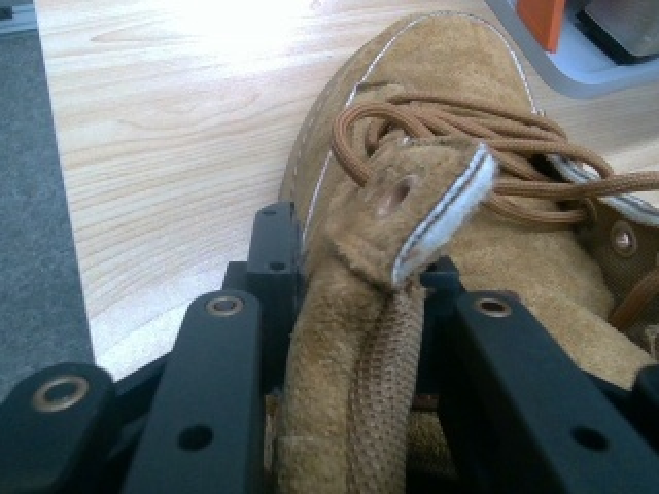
Point (64, 231) and point (122, 138): which one is nearer to the camera?
point (122, 138)
Point (390, 422) and point (171, 225): which one is nearer to the camera?
point (390, 422)
Find the real distance, not the image one, between point (452, 367) and point (122, 138).
0.209m
Work out how far point (538, 348) is from the camera's viewpoint.
0.068m
Find the distance between point (64, 231) and point (171, 225).
0.753m
